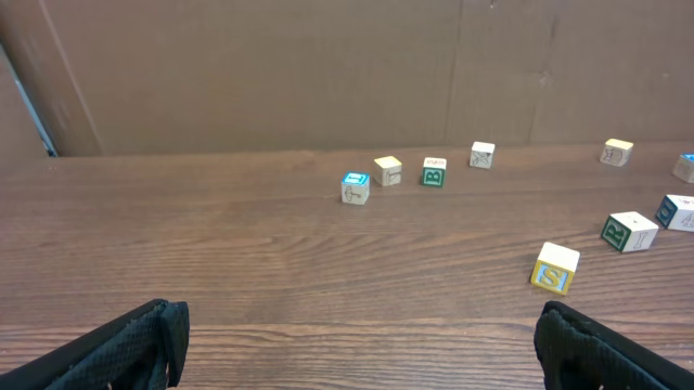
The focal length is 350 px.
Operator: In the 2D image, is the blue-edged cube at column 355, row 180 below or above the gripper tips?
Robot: above
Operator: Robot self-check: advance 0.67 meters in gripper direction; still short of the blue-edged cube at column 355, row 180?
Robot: no
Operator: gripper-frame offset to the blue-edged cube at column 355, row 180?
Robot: 0.008 meters right, 0.109 meters down, 0.345 meters forward
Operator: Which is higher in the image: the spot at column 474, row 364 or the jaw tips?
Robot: the jaw tips
